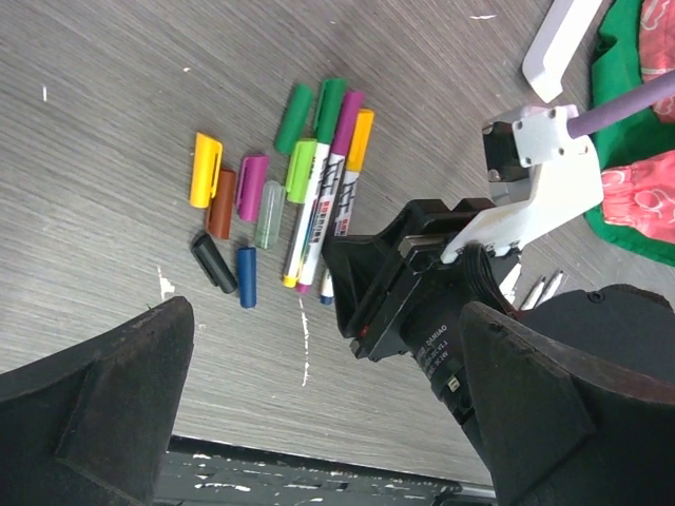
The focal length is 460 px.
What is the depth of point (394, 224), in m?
0.23
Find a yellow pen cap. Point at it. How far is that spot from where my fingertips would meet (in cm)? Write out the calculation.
Where the fingertips would meet: pixel (325, 310), depth ≈ 14.9 cm
Yellow pen cap: pixel (207, 152), depth ≈ 25.5 cm
Forward = object depth - fingertip depth = 25.5 - 14.9 = 10.6 cm
Right of the fingertips ≈ -6.8 cm
Down from the fingertips ≈ -7.6 cm
Distance = sqrt(forward^2 + right^2 + down^2) = sqrt(10.6^2 + (-6.8)^2 + (-7.6)^2) = 14.7 cm
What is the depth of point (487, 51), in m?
0.34
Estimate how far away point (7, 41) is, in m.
0.20
